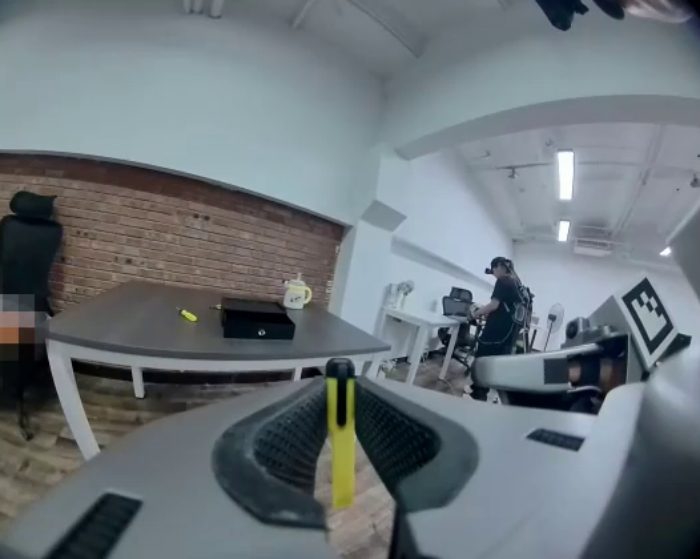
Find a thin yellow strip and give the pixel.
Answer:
[338, 442]

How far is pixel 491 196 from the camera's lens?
3.270m

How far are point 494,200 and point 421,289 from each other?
2.709 metres

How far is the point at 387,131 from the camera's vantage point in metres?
1.537

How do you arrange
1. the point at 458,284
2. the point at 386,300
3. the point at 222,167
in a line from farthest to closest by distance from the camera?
the point at 458,284, the point at 386,300, the point at 222,167

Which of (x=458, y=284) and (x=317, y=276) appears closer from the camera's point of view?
(x=317, y=276)

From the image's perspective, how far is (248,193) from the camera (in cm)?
119.3

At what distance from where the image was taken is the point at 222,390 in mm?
1151

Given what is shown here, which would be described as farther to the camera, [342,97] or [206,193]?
[342,97]

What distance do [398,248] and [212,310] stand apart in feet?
6.130

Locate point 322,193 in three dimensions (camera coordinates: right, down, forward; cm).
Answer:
(-19.4, -62.9, 139.1)

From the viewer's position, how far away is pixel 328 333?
0.820 m

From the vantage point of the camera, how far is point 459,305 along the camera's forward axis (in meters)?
2.508

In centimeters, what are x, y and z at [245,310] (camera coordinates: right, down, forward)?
(-36.7, 11.1, 64.8)

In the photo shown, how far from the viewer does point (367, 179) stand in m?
1.500

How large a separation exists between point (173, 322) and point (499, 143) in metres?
3.452

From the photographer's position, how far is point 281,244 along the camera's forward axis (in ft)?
4.552

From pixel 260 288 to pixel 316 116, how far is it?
4.429 ft
